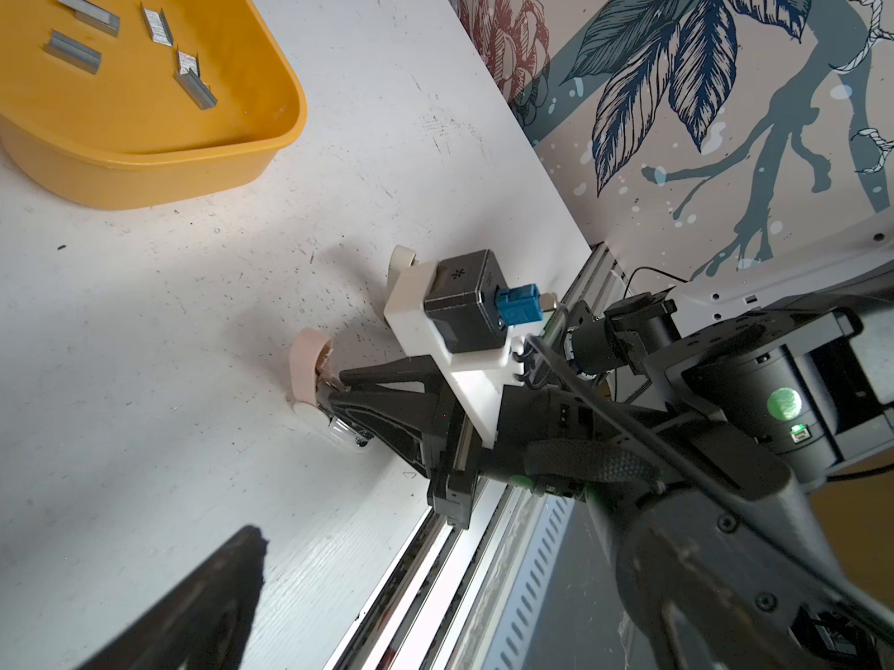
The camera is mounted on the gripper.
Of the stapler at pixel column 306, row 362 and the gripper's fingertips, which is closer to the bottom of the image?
the gripper's fingertips

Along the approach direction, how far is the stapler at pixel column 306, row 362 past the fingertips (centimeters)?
11.8

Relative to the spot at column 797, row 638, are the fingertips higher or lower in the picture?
higher

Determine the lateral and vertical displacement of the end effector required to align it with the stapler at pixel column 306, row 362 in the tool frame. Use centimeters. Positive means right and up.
-7.6, -2.2

